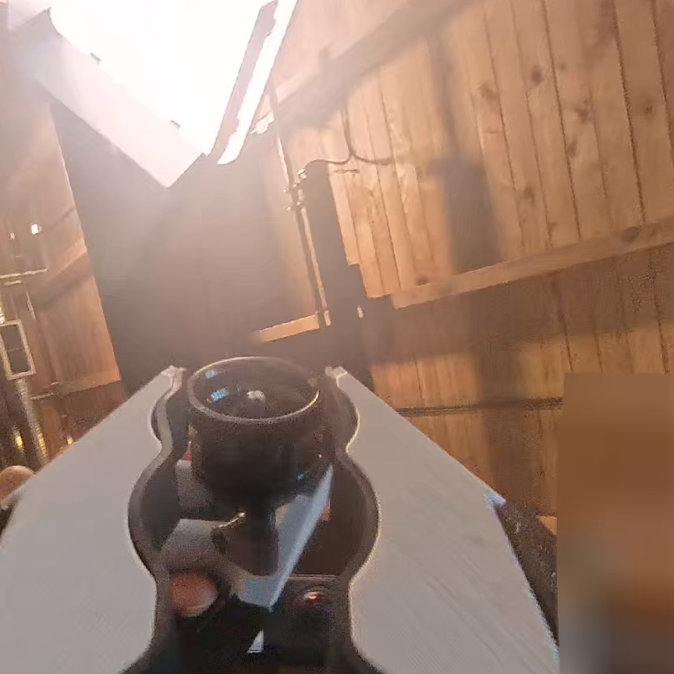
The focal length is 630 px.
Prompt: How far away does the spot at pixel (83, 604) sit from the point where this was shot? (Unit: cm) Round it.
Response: 7 centimetres, roughly.

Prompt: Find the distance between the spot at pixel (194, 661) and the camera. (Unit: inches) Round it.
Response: It's 8 inches away.

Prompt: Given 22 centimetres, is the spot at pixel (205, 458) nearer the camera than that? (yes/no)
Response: yes

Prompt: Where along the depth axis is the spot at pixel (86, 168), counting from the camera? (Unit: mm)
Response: About 4031 millimetres from the camera.

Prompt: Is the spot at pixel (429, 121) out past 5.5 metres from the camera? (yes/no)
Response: no

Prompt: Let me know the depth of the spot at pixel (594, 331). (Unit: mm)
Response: Looks like 2903 millimetres.

